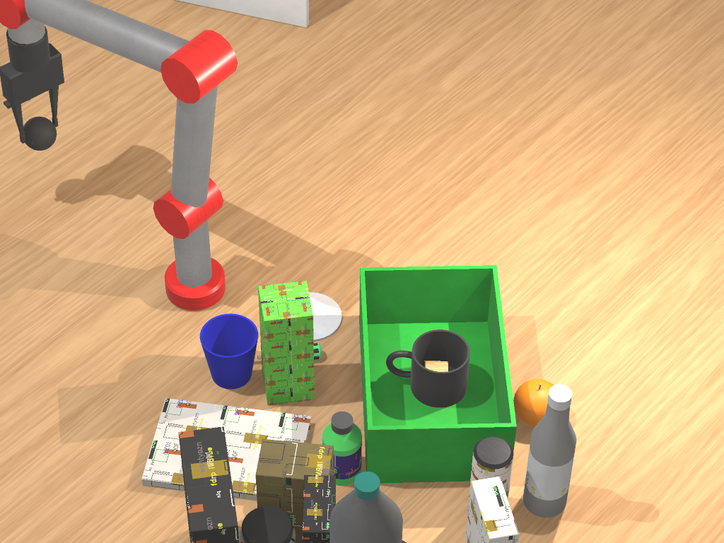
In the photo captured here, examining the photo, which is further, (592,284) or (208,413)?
(592,284)

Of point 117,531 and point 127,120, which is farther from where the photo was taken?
point 127,120

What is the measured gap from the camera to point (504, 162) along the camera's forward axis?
2.850 metres

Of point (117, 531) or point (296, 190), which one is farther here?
point (296, 190)

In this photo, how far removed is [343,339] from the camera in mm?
2580

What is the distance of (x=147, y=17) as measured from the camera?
3103 mm

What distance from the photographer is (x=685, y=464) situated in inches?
95.55

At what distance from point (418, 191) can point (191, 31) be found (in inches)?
22.39

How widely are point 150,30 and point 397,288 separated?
534 millimetres

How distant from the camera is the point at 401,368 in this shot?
2.538m

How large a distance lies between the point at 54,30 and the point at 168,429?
0.953m

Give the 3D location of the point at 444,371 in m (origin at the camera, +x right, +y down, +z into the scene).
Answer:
(0.119, 0.144, 2.485)

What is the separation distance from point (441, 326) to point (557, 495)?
0.376m

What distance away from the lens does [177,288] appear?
260.0cm

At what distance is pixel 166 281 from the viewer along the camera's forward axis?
261.2 centimetres

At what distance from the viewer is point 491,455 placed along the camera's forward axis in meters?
2.266

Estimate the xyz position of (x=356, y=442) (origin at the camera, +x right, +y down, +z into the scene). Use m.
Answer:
(-0.007, 0.233, 2.344)

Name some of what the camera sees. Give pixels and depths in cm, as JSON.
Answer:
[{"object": "box", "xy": [286, 342], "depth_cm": 239.8}, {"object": "bottle", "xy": [551, 457], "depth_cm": 226.4}]
